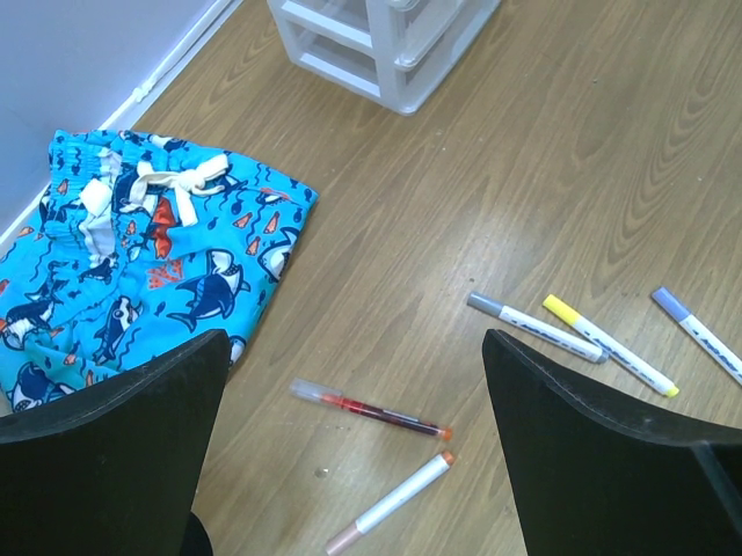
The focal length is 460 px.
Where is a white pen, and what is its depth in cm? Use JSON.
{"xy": [480, 301], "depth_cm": 39.7}
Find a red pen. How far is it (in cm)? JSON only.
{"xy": [303, 388], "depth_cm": 39.6}
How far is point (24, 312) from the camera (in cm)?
41.3
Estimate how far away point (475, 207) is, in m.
0.433
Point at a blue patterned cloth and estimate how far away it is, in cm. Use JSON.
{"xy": [158, 240], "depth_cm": 42.6}
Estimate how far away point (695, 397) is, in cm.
36.0
